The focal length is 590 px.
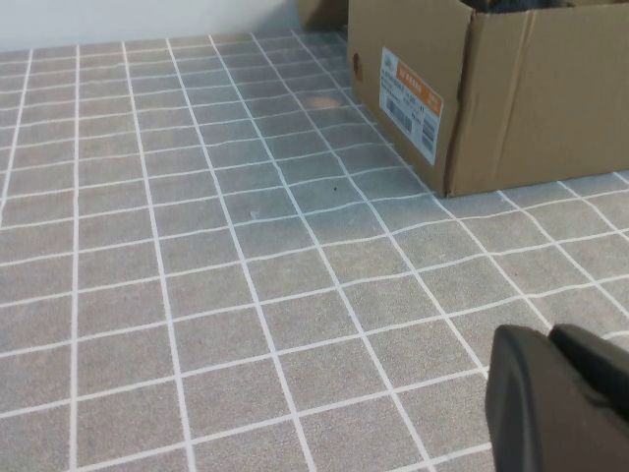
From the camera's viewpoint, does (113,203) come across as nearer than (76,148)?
Yes

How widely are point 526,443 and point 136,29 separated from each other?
0.695 metres

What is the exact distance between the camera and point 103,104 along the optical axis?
0.541 meters

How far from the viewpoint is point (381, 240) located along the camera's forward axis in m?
0.382

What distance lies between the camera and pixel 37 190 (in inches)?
16.83

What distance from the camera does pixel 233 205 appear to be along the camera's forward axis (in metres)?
0.414

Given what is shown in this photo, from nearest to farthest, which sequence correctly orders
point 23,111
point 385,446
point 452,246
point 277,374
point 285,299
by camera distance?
point 385,446 < point 277,374 < point 285,299 < point 452,246 < point 23,111

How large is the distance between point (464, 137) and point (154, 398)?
0.252 meters

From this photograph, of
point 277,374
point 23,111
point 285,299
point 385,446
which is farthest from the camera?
point 23,111

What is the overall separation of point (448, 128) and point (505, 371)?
311mm

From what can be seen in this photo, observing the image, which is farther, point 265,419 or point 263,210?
point 263,210

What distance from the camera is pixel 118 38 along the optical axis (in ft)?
2.218

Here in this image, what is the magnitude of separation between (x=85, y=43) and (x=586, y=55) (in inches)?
20.65

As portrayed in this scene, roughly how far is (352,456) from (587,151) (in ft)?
0.964

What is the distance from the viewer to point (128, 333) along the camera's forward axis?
1.040ft

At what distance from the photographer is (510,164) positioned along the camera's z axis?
419 mm

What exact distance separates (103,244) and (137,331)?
0.280 feet

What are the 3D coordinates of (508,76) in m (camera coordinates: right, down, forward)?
(0.122, -0.107, 0.373)

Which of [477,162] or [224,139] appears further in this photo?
[224,139]

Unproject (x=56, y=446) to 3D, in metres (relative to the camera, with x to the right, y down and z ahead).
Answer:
(-0.111, 0.086, 0.263)

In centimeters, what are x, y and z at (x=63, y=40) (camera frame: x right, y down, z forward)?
(-27.2, -22.9, 66.1)

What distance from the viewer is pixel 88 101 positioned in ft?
1.793

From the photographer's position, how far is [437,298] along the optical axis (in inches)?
13.38
